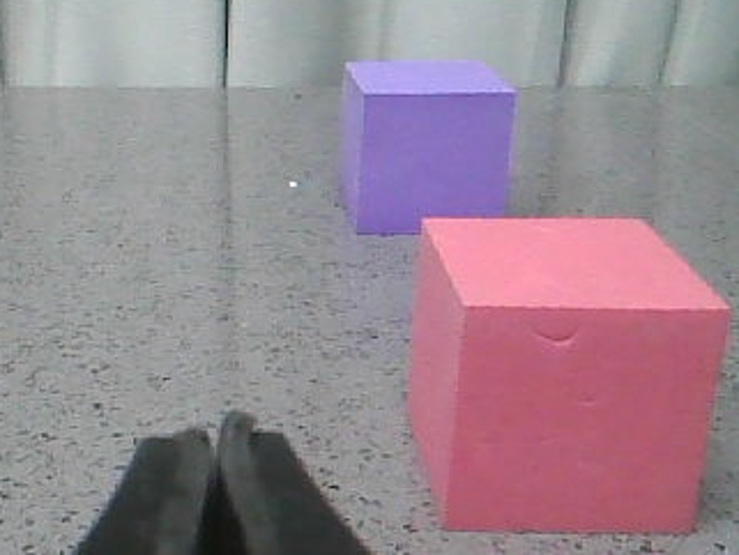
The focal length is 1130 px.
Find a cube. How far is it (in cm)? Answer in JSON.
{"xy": [569, 335], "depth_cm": 25.5}
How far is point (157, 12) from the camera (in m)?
0.716
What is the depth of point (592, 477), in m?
0.268
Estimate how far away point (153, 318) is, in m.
0.392
